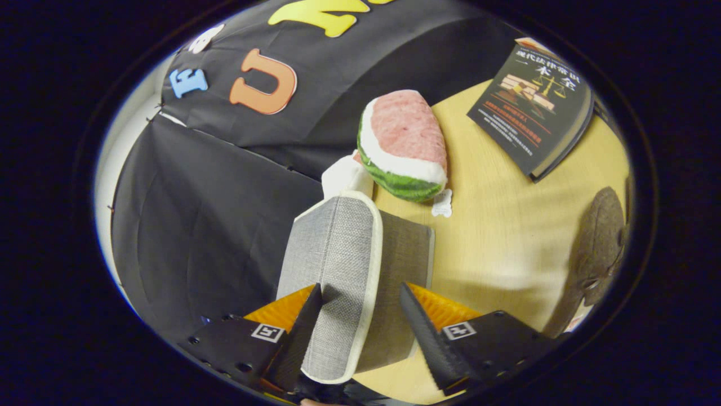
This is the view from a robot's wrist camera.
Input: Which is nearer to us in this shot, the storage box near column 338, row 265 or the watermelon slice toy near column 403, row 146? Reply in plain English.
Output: The storage box is the nearer one.
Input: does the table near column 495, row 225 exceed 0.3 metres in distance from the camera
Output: nope
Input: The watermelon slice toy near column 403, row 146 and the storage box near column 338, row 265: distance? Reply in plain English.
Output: It comes to 0.204 metres.
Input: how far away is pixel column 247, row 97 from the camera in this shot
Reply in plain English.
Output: Estimated at 0.507 metres.
